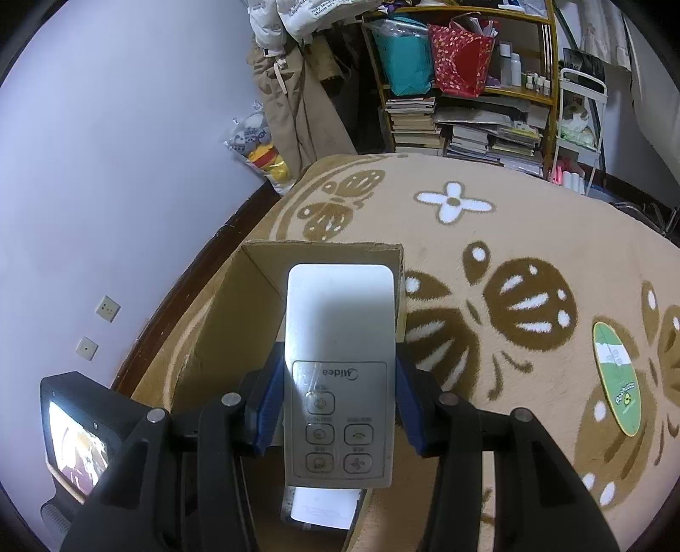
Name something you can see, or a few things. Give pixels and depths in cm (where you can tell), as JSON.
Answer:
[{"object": "snack bag", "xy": [259, 145], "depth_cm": 95.9}, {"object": "green round disc", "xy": [616, 374]}, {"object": "rug", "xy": [489, 238], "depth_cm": 28.1}, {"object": "box", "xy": [255, 297], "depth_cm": 24.5}, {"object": "white remote", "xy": [340, 314], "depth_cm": 11.4}]

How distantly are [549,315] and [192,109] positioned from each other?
1.25 metres

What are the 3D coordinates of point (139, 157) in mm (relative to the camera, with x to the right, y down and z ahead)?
(-751, -471, 689)

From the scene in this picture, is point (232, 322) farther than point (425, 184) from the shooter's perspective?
No

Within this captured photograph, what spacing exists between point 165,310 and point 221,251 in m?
0.38

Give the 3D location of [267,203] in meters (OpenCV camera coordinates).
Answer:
(-0.360, -0.403, 1.261)

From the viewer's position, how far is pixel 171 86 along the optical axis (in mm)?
656

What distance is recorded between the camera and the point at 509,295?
0.773ft

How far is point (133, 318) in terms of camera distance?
847mm

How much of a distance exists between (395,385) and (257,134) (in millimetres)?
1112

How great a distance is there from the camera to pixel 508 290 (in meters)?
0.24

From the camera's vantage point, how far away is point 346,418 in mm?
101

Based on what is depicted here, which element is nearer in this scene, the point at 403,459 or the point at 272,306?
the point at 403,459

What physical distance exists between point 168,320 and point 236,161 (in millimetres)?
783

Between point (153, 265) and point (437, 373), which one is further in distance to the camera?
point (153, 265)

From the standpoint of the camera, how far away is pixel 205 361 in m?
0.18

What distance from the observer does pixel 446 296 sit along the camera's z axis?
0.26m

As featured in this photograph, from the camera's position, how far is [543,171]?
73.4cm
